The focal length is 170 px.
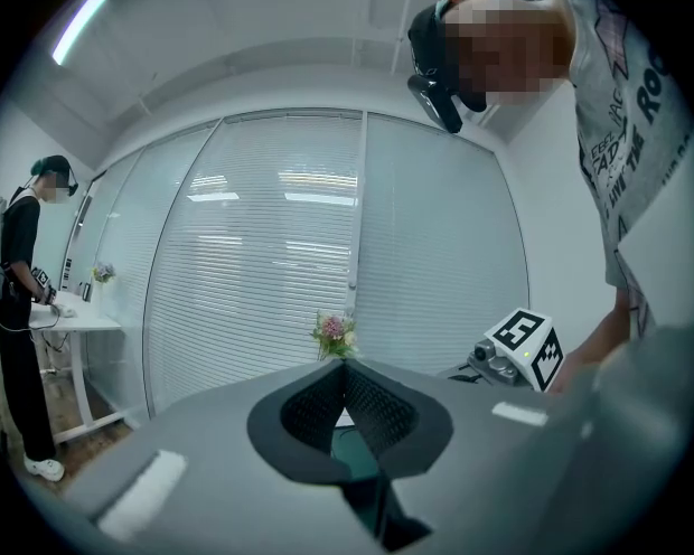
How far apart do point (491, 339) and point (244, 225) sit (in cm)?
93.0

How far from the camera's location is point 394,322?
0.67 metres

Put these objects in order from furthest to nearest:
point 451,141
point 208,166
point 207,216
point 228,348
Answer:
1. point 451,141
2. point 208,166
3. point 207,216
4. point 228,348

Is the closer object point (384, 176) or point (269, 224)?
point (269, 224)

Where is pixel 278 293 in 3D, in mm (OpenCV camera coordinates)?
(-284, 67, 665)

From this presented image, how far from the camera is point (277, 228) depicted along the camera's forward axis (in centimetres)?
72.1

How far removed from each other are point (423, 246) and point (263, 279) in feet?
2.41

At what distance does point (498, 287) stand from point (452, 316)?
0.37m

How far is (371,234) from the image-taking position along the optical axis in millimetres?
739

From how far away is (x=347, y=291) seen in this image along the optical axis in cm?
67.5

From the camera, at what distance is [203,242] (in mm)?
692

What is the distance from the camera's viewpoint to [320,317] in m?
0.58

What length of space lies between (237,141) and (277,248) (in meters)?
0.92

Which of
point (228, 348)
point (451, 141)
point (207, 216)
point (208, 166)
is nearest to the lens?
point (228, 348)

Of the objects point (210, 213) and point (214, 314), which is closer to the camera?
point (214, 314)

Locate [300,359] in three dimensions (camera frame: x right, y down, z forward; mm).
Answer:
(-184, 327, 617)

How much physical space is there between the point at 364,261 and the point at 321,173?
518mm

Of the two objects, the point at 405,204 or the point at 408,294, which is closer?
the point at 408,294

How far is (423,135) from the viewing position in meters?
0.93

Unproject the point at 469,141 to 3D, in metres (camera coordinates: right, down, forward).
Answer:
(0.991, -1.108, 0.964)

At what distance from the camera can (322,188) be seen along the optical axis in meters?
0.77

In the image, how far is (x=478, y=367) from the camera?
0.547ft

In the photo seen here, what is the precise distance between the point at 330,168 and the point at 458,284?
878 millimetres
